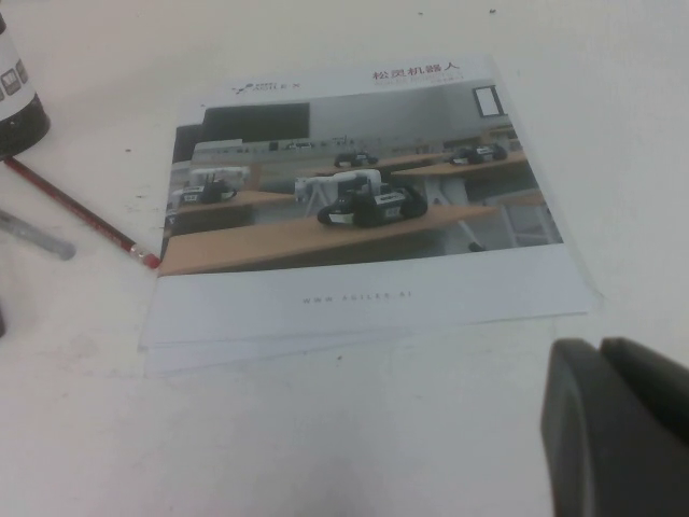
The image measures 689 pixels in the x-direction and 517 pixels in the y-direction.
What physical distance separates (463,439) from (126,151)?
33.7 centimetres

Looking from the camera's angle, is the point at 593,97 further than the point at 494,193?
Yes

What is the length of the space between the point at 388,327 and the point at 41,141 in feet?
1.129

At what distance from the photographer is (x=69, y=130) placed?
517mm

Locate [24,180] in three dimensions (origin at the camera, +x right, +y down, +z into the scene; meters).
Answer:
(-0.220, -0.060, 0.463)

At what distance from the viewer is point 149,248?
387 millimetres

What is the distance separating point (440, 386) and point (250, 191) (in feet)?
0.640

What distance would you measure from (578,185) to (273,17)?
15.54 inches

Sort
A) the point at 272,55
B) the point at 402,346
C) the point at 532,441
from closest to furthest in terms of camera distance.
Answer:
the point at 532,441 < the point at 402,346 < the point at 272,55

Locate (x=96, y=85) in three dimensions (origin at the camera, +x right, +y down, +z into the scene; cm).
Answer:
(-21.1, -15.9, 57.8)

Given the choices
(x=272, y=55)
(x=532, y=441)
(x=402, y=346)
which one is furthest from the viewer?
(x=272, y=55)

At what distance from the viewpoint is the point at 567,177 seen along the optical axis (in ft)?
1.272

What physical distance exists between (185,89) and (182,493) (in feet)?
1.245

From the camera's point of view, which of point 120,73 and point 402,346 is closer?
point 402,346

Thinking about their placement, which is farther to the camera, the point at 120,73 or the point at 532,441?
the point at 120,73

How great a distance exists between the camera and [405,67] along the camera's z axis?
529 mm

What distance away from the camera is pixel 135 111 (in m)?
0.529

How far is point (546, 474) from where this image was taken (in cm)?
24.7

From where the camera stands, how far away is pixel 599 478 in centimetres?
7.0

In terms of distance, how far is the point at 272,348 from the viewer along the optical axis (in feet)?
1.024

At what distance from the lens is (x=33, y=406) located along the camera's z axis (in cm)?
30.4

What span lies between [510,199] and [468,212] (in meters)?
0.027

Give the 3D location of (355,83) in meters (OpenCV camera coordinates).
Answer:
(0.016, -0.145, 0.518)
